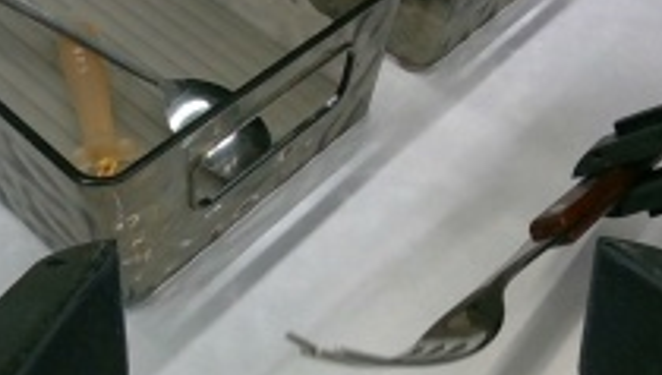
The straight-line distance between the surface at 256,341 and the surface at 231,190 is 0.06 m.
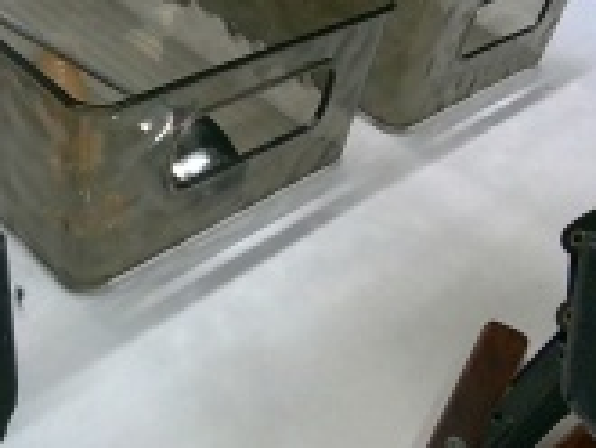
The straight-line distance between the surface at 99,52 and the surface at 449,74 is 0.17 m.
